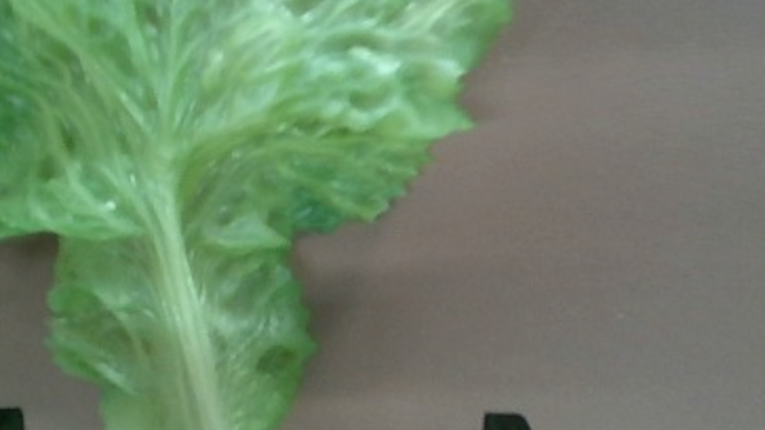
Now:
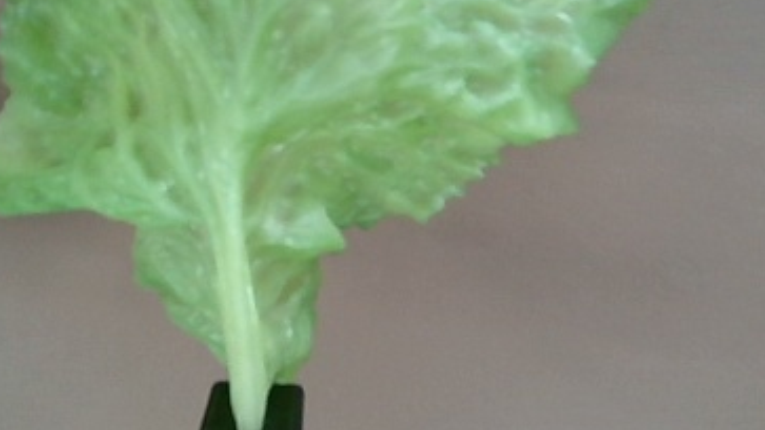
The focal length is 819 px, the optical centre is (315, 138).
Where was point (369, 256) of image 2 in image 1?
[395, 257]
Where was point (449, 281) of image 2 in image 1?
[506, 270]
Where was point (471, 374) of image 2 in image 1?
[559, 388]
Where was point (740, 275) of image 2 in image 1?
out of view
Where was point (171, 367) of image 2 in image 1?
out of view
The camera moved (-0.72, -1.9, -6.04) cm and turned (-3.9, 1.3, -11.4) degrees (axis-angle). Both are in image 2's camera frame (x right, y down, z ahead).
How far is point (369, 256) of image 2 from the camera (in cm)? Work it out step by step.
Same point in image 1: (395, 257)
Lens distortion: small
Corrected for the turn = (395, 257) rotated by (3.9, -1.3, 11.4) degrees = (356, 212)
Parallax in y = 212 - 256 = -44 px
Pixels from centre = 212 - 138 = 74 px
Depth = (focal length * move down - pixels from centre * move ahead) / parallax = (819 * (-1.9) - 74 * (-6.04)) / (-44) = (-1556.1 - (-446.96)) / (-44) = -1109.14 / (-44) = 25.2 cm
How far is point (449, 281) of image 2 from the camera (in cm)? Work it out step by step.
Same point in image 1: (506, 270)
Lens distortion: small
Corrected for the turn = (506, 270) rotated by (3.9, -1.3, 11.4) degrees = (461, 246)
Parallax in y = 246 - 281 = -35 px
Pixels from centre = 246 - 138 = 108 px
Depth = (focal length * move down - pixels from centre * move ahead) / parallax = (819 * (-1.9) - 108 * (-6.04)) / (-35) = (-1556.1 - (-652.32)) / (-35) = -903.78 / (-35) = 25.8 cm
